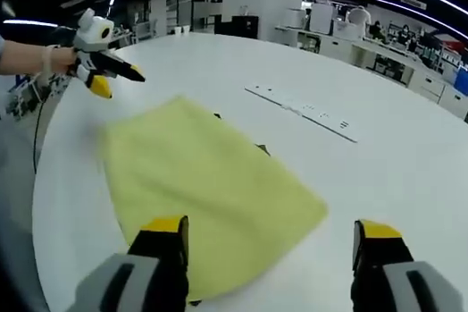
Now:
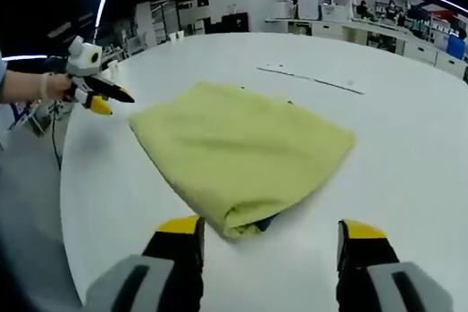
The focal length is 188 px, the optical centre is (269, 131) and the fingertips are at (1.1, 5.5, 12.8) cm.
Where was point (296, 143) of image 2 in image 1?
[253, 210]
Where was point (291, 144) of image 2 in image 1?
[247, 211]
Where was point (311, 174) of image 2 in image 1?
[265, 252]
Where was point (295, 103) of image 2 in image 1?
[268, 148]
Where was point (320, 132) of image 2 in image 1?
[286, 198]
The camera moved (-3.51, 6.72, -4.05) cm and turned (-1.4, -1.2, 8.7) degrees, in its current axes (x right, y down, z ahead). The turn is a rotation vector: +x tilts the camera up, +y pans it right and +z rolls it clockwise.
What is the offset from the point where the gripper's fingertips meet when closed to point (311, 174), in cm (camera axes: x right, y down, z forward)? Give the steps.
In image 1: (265, 252)
Lens distortion: too large to triangulate
Depth by eye: about 19.3 cm
Right of the camera: about 4.5 cm
Down from the camera: about 4.5 cm
From the fingertips = (right, down, depth) - fingertips = (4.5, 4.5, 19.3) - (1.1, 5.5, 12.8) = (3.4, -1.0, 6.5) cm
Between the fingers? no
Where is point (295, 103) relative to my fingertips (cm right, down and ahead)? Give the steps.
In image 1: (268, 148)
Lens distortion: small
With the camera's turn undone = (268, 148) rotated by (1.4, 1.2, -8.7) degrees = (274, 143)
Disparity in y = 143 - 103 = 40 px
Pixels from centre = 143 - 131 = 12 px
Depth = (focal length * move down - pixels from centre * move ahead) / disparity = (188 * 6.72 - 12 * (-4.05)) / 40 = (1263.36 - (-48.6)) / 40 = 1311.96 / 40 = 32.8 cm
Right of the camera: about 4.6 cm
Down from the camera: about -5.1 cm
From the fingertips = (right, down, depth) - fingertips = (4.6, -5.1, 32.8) - (1.1, 5.5, 12.8) = (3.5, -10.6, 20.0) cm
Between the fingers? no
